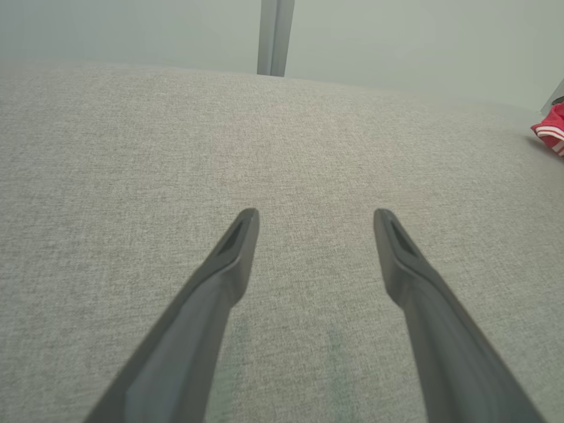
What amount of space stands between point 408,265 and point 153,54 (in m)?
0.72

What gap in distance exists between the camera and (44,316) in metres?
0.14

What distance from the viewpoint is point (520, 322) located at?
0.16 m

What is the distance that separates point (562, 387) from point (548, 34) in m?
1.06

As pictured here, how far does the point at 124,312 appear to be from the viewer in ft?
0.46

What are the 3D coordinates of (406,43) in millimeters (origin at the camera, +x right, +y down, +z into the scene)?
(326, -440, 698)

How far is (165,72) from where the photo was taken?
1.112 ft

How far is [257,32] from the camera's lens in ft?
2.04

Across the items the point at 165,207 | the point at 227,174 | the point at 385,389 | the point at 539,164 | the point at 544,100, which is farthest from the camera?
the point at 544,100

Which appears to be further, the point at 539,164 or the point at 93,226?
the point at 539,164

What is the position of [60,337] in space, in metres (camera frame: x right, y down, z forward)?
(-0.096, 0.055, 0.131)

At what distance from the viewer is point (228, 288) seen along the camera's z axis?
0.08 metres

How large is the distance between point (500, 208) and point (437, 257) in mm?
101

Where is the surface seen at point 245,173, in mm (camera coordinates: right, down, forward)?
(-26, -29, 214)

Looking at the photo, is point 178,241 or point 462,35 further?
point 462,35

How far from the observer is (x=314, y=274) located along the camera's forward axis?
6.49 inches

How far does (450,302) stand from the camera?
0.212ft

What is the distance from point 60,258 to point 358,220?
173 millimetres

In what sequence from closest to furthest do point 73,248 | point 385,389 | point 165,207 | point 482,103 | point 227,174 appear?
point 385,389 → point 73,248 → point 165,207 → point 227,174 → point 482,103

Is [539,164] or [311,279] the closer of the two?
[311,279]

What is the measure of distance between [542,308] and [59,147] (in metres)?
0.35

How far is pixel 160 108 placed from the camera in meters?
0.26

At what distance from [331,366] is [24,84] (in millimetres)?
355
